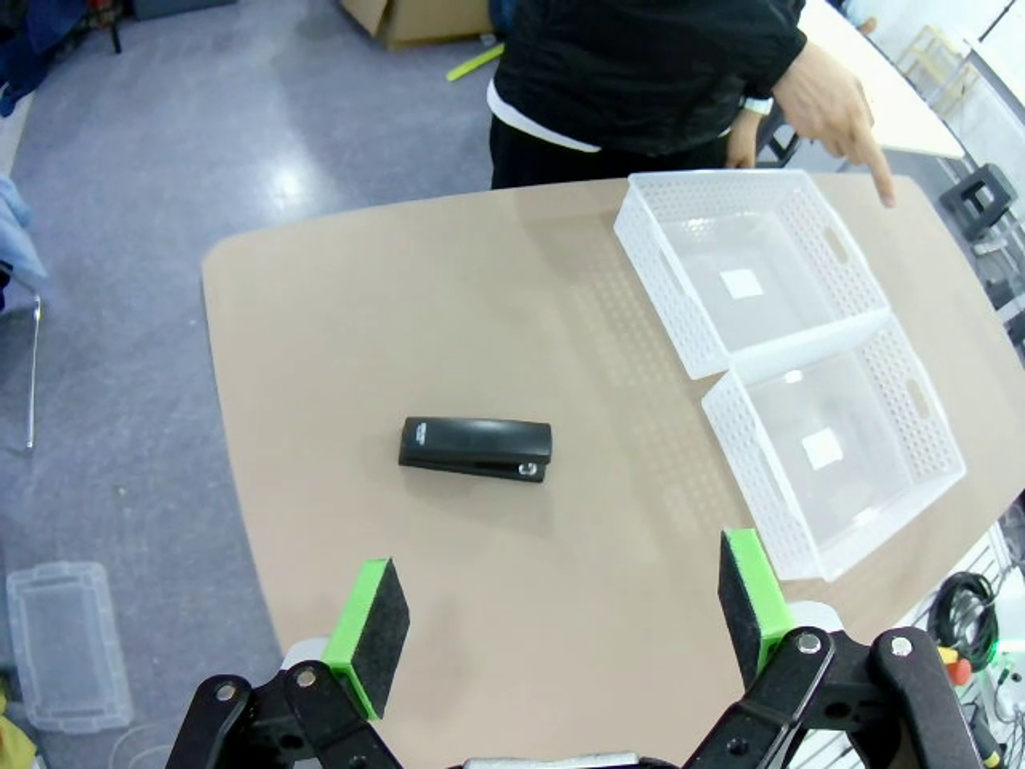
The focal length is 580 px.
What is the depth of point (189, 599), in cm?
111.5
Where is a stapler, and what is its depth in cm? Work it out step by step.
Pixel: (476, 449)
Opposite edges: (401, 438), (551, 454)
Size in the image = sqrt((551 - 401)^2 + (454 - 438)^2) = 151 px
True size: about 11.3 cm
Depth = focal length * true size / size in the image = 580 * 11.3 / 151 = 43.4 cm
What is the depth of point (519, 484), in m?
0.476
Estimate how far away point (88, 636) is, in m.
1.002
